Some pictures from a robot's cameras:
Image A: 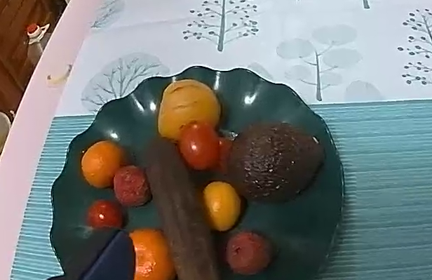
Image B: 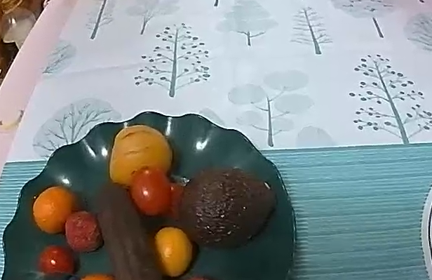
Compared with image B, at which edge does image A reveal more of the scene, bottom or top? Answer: bottom
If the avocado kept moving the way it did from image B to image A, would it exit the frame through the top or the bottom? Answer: the top
